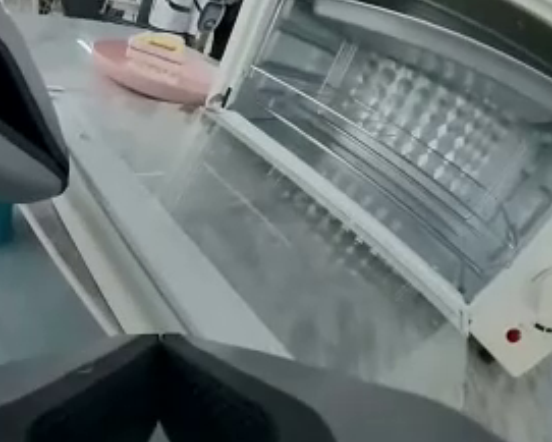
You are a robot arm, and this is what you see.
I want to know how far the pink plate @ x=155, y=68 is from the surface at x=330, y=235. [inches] 13.1
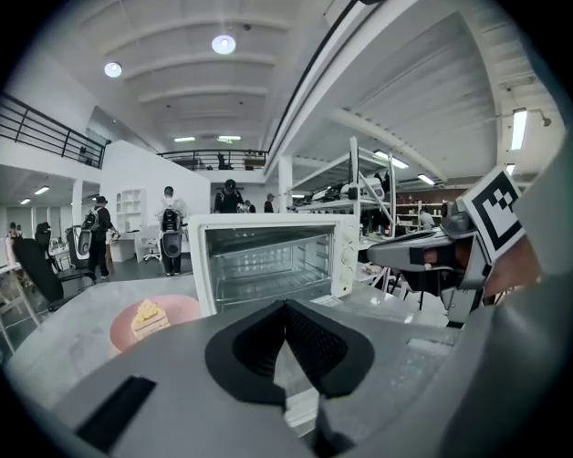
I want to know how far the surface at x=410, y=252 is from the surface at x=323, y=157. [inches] 150.3
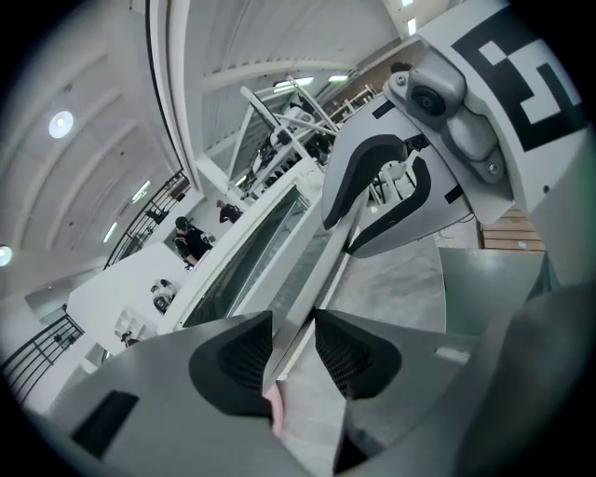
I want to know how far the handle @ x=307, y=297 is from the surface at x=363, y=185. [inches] 4.3
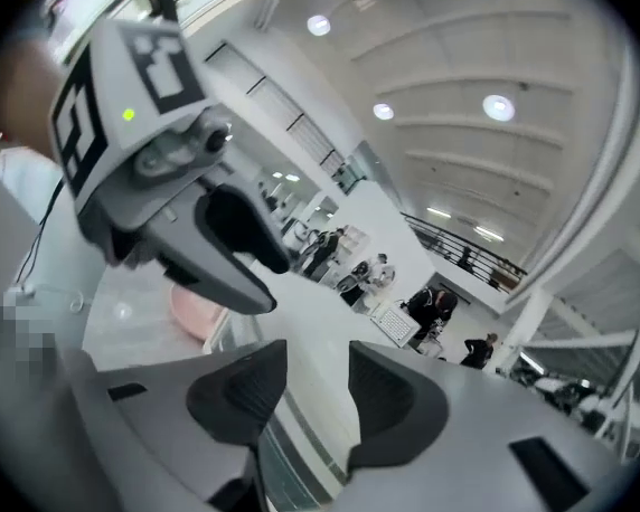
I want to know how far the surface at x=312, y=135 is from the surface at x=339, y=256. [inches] 148.2
